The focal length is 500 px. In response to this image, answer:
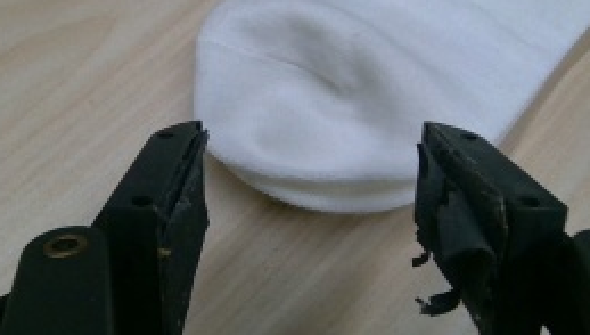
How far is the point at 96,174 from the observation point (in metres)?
0.128

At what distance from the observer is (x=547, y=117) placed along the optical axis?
149 mm

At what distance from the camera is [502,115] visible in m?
0.140

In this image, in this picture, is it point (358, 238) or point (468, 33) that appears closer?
point (358, 238)

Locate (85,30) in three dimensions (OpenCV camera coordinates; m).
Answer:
(-0.065, -0.042, 0.147)

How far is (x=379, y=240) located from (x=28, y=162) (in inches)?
3.70

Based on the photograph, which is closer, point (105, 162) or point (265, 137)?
point (265, 137)

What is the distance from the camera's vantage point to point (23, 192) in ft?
0.407

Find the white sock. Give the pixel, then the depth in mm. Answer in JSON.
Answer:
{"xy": [424, 35], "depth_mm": 149}

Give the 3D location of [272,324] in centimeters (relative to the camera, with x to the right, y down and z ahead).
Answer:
(-0.5, 3.6, 11.7)

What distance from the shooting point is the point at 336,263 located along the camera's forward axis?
0.408 feet

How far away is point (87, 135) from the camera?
0.132 metres

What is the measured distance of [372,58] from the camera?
0.387 feet

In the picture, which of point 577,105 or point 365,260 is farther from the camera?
point 577,105

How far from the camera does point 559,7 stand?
0.159 metres

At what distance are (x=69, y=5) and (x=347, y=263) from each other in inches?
4.56

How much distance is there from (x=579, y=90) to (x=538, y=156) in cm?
3.0

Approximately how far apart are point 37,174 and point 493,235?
0.361ft
